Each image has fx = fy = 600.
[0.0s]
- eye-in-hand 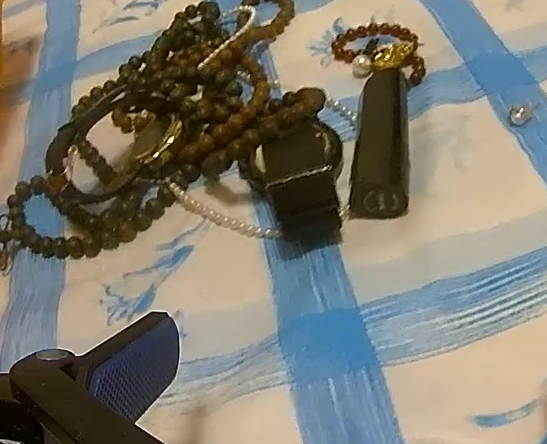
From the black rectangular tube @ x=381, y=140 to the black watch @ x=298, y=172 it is 5 cm.
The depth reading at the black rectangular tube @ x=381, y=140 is 24 cm.
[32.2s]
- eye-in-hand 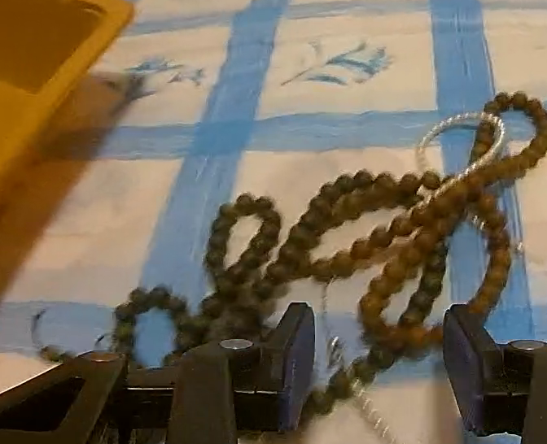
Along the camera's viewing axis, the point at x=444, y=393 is 17 cm out.
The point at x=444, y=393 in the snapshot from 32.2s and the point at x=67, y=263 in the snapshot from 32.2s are 16 cm apart.
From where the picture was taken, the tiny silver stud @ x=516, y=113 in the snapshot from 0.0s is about 25 cm away.
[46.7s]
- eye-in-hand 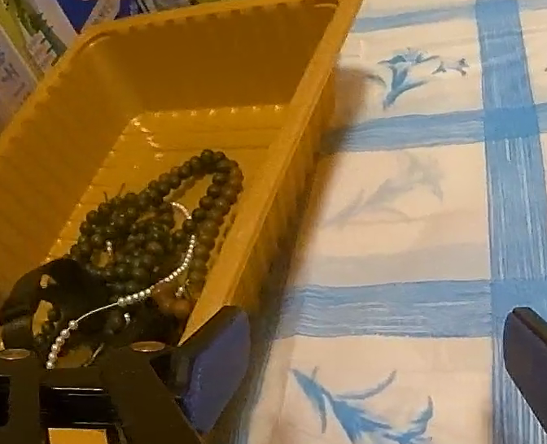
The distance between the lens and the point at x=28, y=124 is 36 cm.
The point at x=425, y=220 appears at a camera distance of 28 cm.
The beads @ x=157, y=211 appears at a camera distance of 34 cm.
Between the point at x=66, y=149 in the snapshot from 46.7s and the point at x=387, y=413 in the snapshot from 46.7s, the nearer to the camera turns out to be the point at x=387, y=413 in the snapshot from 46.7s.
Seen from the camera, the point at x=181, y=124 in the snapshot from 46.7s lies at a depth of 40 cm.
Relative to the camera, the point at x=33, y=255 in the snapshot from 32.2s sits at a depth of 25 cm.
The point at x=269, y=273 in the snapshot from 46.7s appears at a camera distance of 29 cm.
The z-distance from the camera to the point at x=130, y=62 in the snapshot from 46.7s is 40 cm.
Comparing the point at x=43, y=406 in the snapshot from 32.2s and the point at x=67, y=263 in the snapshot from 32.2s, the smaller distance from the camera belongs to the point at x=43, y=406 in the snapshot from 32.2s.
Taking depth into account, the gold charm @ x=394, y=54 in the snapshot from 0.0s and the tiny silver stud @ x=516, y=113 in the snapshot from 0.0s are 7 cm apart.
